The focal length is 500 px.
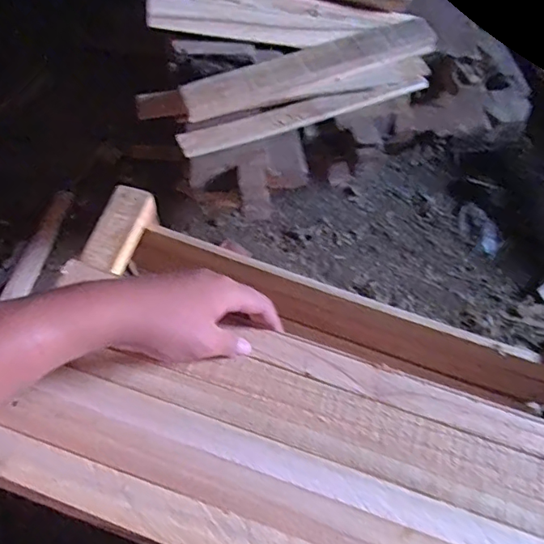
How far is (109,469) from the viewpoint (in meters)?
0.394

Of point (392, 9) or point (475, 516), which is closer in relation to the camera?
point (475, 516)

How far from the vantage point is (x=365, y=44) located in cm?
57.3

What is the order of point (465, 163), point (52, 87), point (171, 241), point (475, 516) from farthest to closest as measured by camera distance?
point (465, 163)
point (52, 87)
point (171, 241)
point (475, 516)

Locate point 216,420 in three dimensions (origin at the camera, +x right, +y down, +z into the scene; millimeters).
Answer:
(-47, 125, 417)

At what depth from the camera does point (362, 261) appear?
2.926 feet

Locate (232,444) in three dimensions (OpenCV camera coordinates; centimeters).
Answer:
(-3.2, 14.2, 40.8)

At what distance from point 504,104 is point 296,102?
45.1cm

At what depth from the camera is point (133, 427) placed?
409 mm

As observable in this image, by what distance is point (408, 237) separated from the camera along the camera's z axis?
91.9 centimetres

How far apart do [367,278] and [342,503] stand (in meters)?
0.528

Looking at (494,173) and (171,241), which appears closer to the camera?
(171,241)

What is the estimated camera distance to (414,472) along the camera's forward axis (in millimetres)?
407

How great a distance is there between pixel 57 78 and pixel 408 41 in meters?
0.649

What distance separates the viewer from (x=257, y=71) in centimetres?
54.2

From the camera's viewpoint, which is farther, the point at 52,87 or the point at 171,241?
the point at 52,87

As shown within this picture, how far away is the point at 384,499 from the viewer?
0.395 m

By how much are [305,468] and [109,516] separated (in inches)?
6.12

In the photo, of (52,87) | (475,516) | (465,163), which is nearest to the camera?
(475,516)

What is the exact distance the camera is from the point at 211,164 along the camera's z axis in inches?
21.12

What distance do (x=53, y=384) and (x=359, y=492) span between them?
0.871 feet

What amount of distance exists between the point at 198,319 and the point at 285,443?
13.4 centimetres

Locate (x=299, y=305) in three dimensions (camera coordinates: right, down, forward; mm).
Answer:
(29, 36, 537)
